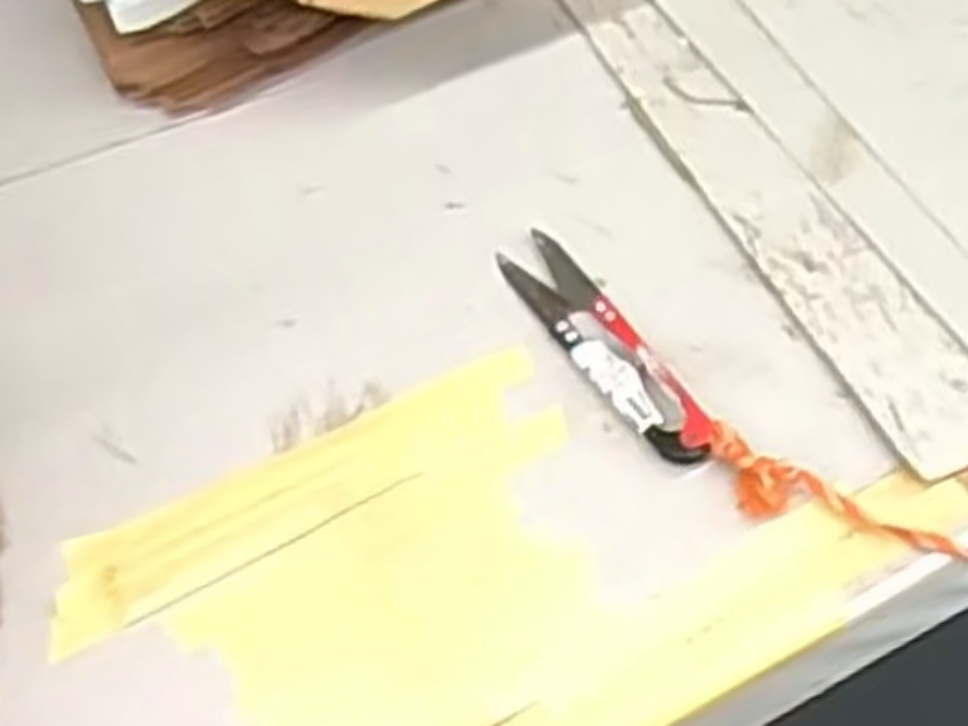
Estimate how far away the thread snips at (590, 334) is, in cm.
45.9
